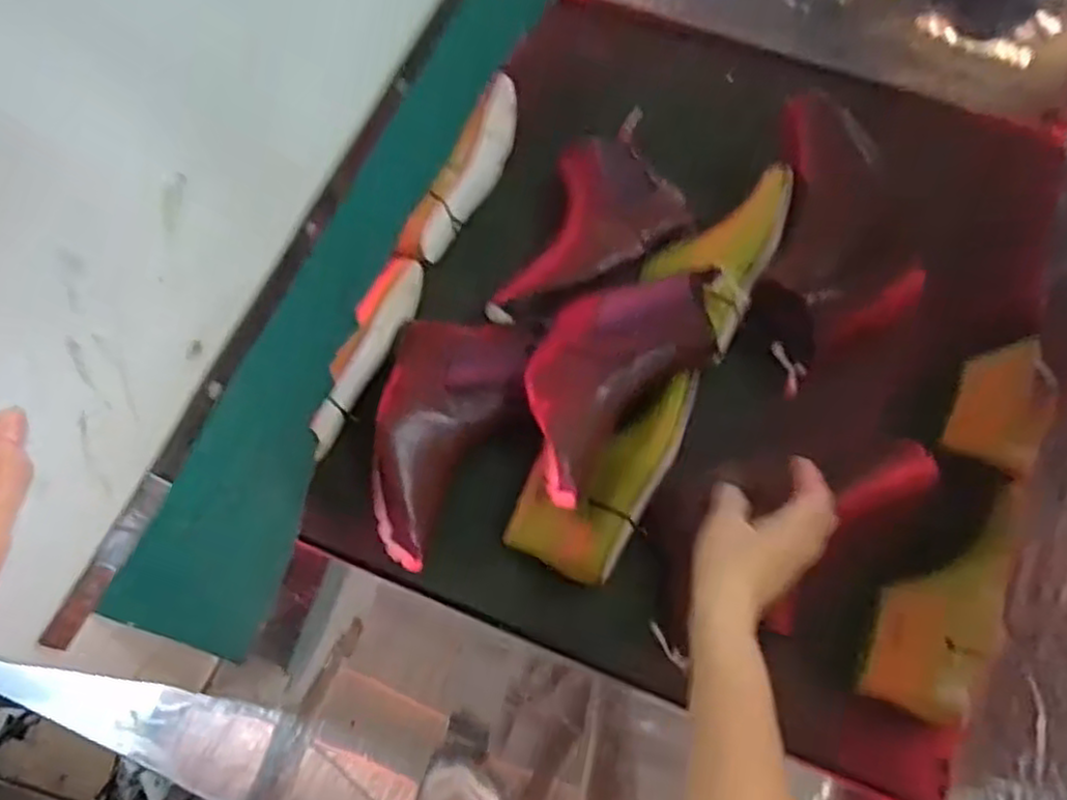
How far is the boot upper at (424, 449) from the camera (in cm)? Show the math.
Endpoints: (486, 322), (410, 571)
Physical span ≈ 25.5 cm
Span in pixels = √((486 - 410)² + (571 - 322)²) = 260 px
Focal length ≈ 740 px
Distance = focal length × physical span / span in pixels = 740 × 25.5 / 260 = 72.6 cm
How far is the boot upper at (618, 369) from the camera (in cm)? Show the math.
Endpoints: (708, 276), (539, 460)
Physical span ≈ 23.5 cm
Span in pixels = √((708 - 539)² + (460 - 276)²) = 250 px
Distance = focal length × physical span / span in pixels = 740 × 23.5 / 250 = 69.6 cm
